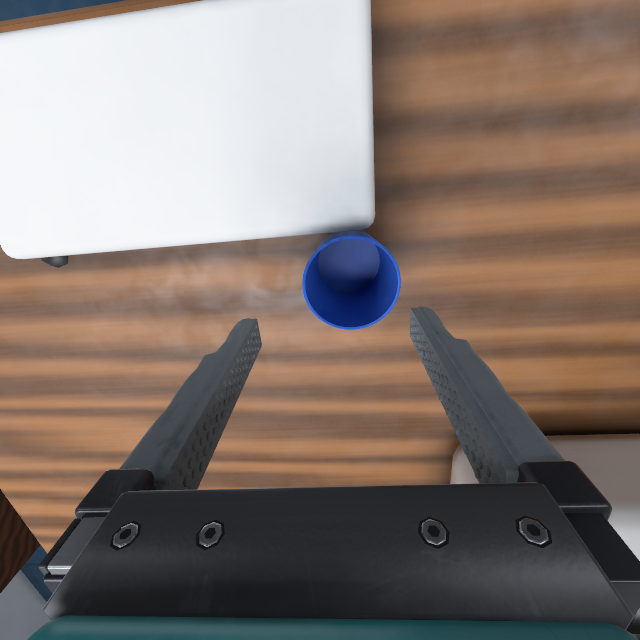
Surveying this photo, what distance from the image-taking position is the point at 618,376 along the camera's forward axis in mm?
316

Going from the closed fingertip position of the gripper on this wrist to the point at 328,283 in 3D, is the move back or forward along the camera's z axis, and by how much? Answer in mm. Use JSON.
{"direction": "forward", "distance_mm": 117}

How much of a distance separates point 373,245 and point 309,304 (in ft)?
0.289

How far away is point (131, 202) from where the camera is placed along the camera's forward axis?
227 mm

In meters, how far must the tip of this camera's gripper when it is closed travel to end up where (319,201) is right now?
0.101

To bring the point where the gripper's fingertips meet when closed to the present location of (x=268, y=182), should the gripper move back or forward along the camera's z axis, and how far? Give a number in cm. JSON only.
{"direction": "forward", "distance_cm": 4.7}

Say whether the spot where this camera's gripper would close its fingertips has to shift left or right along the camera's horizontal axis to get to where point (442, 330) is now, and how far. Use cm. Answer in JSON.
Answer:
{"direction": "right", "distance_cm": 4.5}

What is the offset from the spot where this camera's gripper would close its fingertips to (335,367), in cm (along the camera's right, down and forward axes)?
(0.9, 4.7, 16.4)

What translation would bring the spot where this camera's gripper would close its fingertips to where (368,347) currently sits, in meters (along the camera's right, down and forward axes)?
(0.042, 0.024, 0.152)

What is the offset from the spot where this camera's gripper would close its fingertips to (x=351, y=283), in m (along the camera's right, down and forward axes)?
(0.021, -0.037, 0.116)

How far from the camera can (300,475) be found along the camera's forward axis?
402 mm

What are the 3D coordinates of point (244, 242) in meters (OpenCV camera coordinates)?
(-0.069, -0.070, 0.284)

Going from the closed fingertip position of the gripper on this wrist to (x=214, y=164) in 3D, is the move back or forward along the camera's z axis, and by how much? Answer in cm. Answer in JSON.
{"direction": "forward", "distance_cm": 4.5}

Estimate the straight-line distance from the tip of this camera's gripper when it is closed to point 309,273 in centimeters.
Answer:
7.7

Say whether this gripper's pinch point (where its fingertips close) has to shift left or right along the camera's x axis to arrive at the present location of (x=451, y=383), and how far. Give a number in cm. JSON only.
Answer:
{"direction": "right", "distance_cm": 3.7}

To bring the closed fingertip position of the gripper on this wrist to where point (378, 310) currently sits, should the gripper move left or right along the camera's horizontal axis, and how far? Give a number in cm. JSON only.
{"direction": "right", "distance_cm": 3.7}

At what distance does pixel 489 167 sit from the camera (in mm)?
248

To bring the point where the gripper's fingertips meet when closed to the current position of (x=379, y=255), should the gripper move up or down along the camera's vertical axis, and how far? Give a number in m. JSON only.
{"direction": "up", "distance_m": 0.060}

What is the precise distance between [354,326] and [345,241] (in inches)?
3.25

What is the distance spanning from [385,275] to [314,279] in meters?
0.057
